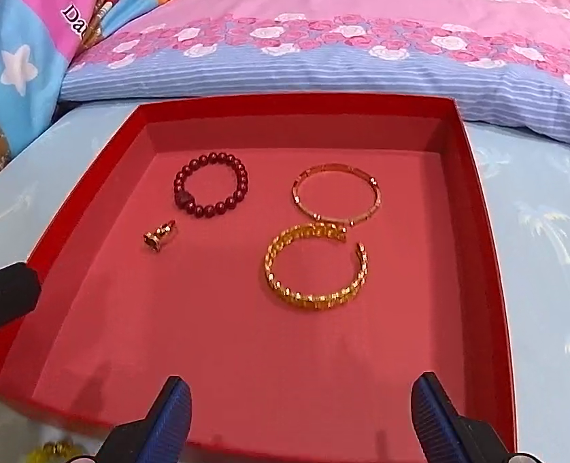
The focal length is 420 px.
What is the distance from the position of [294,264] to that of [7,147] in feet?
1.19

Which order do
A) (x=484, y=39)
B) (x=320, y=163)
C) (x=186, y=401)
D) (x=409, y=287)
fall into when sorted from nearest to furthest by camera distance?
1. (x=186, y=401)
2. (x=409, y=287)
3. (x=320, y=163)
4. (x=484, y=39)

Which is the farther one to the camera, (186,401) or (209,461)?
(209,461)

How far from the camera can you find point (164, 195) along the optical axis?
11.87 inches

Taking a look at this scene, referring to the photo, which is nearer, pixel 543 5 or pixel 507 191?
pixel 507 191

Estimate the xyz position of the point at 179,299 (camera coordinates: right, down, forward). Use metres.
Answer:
(-0.060, 0.038, 0.233)

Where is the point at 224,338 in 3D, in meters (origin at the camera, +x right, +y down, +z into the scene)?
(-0.031, 0.055, 0.212)

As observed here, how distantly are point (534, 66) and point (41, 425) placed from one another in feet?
1.60

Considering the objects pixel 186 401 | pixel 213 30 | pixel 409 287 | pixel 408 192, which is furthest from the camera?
pixel 213 30

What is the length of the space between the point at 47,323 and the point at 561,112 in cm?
40.2

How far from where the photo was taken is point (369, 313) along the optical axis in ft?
0.69

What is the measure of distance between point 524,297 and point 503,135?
165 mm

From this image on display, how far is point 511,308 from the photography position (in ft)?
0.66

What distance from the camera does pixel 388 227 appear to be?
25.2 cm

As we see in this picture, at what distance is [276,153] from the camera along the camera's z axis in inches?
12.47

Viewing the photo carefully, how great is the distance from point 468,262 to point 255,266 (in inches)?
4.70

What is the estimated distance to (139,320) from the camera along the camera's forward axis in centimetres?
22.6

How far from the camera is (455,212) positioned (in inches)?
9.66

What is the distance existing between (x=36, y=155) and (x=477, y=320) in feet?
1.44

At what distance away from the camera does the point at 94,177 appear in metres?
0.26

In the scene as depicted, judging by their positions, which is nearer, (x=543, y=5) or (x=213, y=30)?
(x=213, y=30)

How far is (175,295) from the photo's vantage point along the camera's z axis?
0.24 metres

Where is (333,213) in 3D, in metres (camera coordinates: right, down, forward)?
(0.031, -0.012, 0.265)
